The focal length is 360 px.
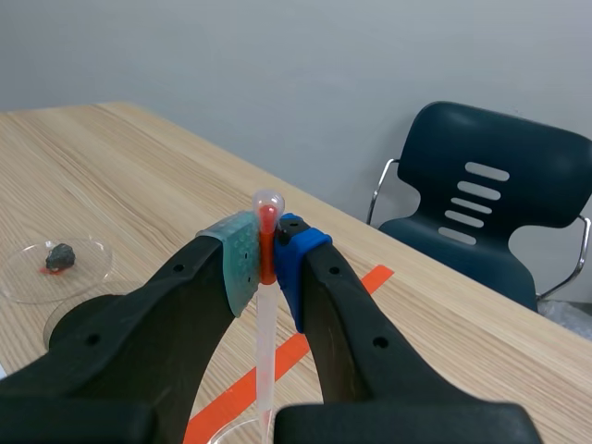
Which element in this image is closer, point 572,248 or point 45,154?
point 45,154

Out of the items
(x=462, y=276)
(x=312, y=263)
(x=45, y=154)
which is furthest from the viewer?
(x=45, y=154)

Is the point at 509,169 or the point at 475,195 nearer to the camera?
the point at 509,169

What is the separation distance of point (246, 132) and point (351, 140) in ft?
0.969

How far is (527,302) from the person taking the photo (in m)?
0.849

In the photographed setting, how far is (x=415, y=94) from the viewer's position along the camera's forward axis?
937 mm

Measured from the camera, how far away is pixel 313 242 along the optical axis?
0.100 m

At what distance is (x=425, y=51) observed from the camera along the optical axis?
0.880 metres

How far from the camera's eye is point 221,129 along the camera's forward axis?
101.9 centimetres

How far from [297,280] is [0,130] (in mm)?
671

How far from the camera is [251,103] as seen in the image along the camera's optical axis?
97.7 cm

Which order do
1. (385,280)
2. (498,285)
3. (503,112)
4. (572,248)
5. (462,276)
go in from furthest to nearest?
1. (572,248)
2. (503,112)
3. (498,285)
4. (462,276)
5. (385,280)

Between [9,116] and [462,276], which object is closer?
[462,276]

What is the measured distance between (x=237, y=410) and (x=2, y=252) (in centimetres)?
27.5

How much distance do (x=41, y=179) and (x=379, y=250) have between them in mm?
439

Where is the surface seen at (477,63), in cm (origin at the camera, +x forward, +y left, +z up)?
(88.0, -43.3, 38.6)

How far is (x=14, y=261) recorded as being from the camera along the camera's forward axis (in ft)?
1.086

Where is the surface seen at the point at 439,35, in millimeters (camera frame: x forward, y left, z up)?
(859, -331, 443)

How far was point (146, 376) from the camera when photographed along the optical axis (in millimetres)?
67

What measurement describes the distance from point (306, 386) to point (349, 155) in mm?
842

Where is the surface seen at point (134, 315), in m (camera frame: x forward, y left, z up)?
(0.067, 0.031, -0.018)

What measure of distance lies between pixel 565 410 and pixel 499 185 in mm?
721

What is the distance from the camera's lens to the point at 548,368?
325 millimetres
